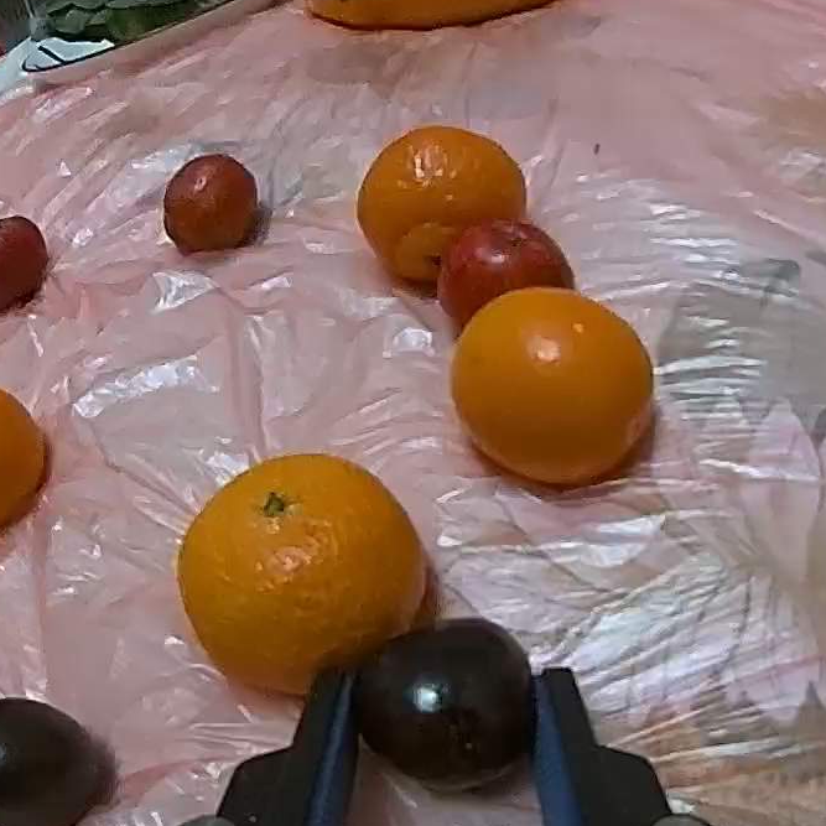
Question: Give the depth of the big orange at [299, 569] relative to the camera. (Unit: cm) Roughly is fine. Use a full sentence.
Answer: Seen from the camera, the big orange at [299, 569] lies at a depth of 12 cm.

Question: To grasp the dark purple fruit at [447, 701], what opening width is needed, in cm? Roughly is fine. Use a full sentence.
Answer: Measured across, the dark purple fruit at [447, 701] comes to 3 cm.

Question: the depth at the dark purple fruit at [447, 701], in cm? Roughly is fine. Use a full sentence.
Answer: Looking through the camera, the dark purple fruit at [447, 701] is about 11 cm away.

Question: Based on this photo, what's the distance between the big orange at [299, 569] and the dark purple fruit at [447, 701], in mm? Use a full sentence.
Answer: The distance from the big orange at [299, 569] to the dark purple fruit at [447, 701] is 33 mm.

